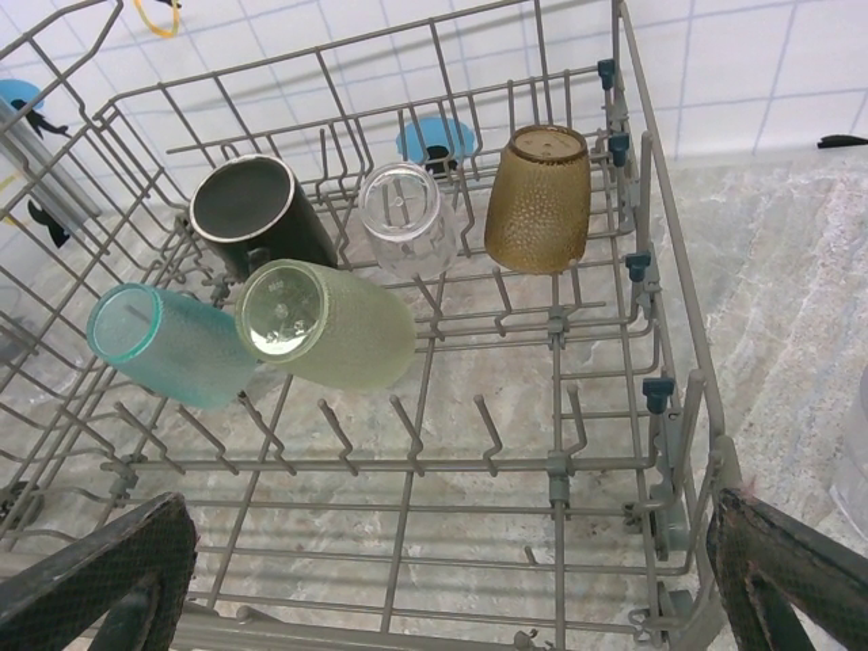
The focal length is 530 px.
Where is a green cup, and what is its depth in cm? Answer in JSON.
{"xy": [332, 326], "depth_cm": 28.8}
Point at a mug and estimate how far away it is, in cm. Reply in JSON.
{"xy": [257, 205], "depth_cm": 37.5}
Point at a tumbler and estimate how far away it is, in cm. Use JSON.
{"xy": [540, 197], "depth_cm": 33.0}
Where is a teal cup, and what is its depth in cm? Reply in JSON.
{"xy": [171, 346], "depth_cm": 34.2}
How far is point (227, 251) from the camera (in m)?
0.370
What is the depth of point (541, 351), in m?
0.397
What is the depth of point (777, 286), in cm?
38.1
